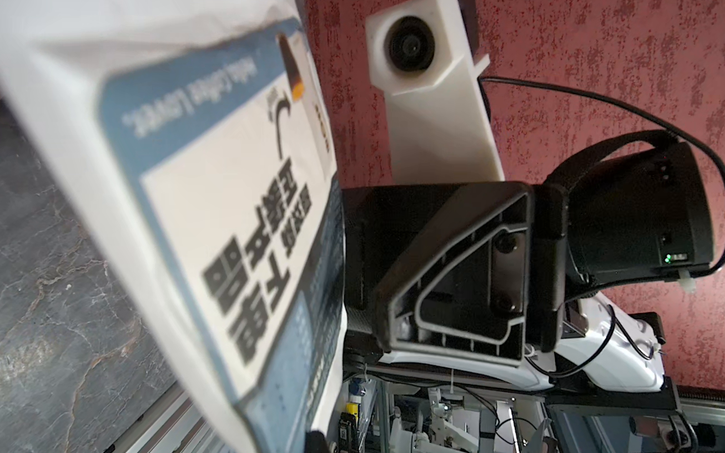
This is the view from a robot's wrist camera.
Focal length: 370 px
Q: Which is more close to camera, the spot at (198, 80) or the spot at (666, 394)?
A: the spot at (198, 80)
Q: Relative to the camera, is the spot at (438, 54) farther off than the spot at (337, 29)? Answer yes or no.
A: no
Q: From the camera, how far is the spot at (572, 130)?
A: 694mm
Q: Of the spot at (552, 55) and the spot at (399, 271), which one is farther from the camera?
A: the spot at (552, 55)
